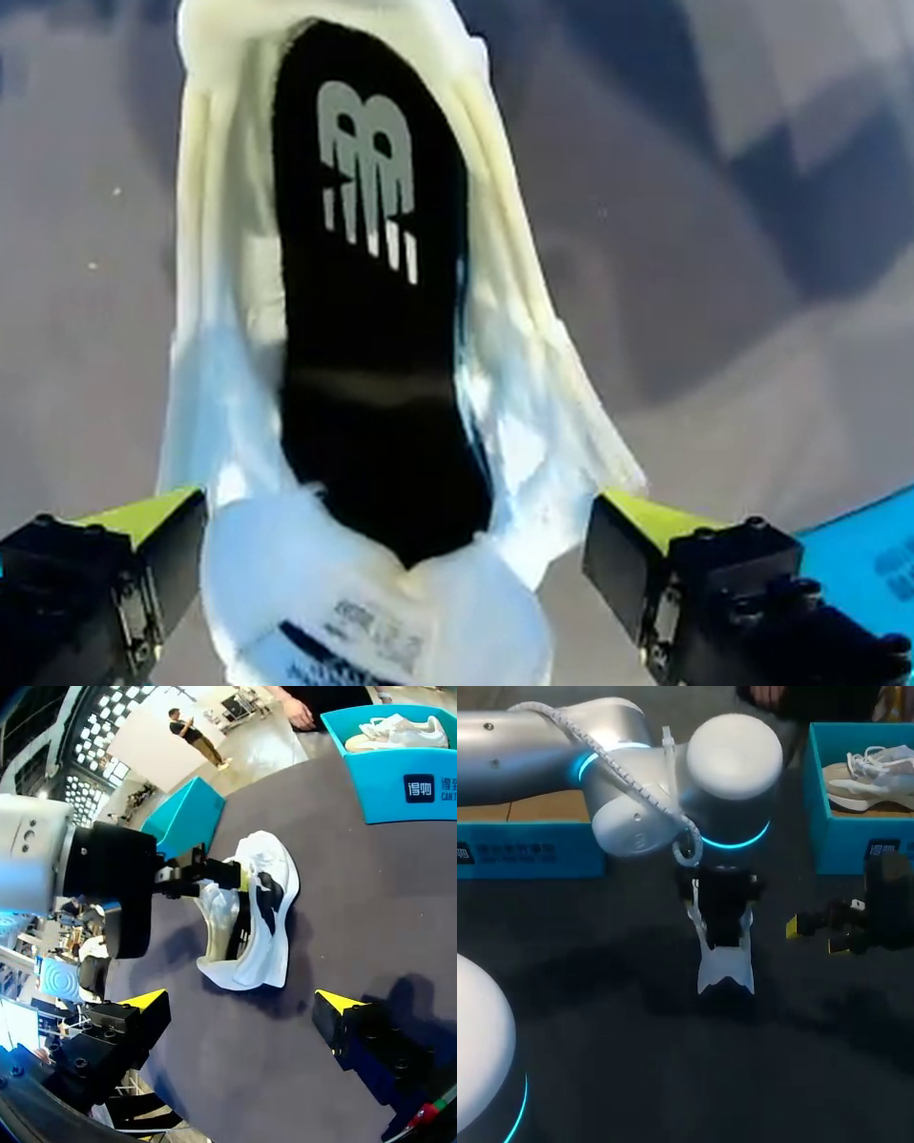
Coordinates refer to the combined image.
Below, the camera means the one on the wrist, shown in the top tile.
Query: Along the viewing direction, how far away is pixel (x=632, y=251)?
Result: 8.0 inches.
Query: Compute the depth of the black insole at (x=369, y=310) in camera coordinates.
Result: 6.3 inches.
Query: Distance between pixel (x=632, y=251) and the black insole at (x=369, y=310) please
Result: 4.3 inches.
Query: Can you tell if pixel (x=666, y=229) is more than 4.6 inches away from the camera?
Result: Yep.
